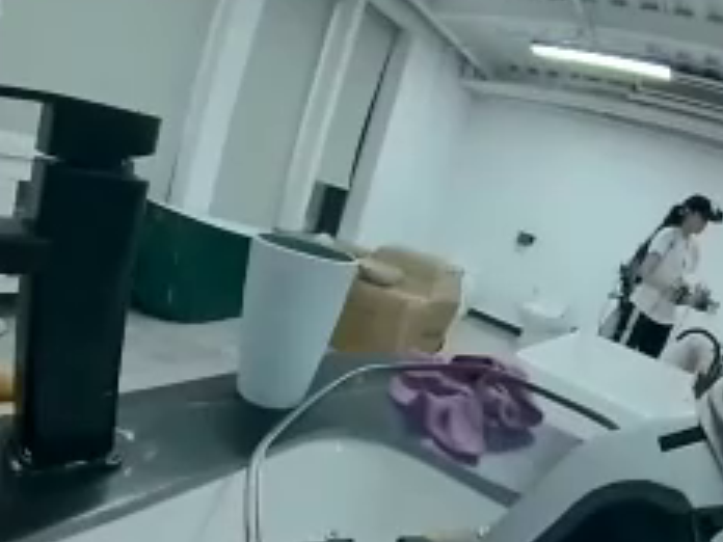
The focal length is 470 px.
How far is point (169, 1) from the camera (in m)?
2.484
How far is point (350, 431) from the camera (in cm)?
35.4
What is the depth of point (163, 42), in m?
2.567
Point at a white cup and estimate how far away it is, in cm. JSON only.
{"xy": [294, 319], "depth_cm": 31.6}
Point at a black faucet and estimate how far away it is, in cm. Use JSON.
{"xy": [76, 297], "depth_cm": 18.6}
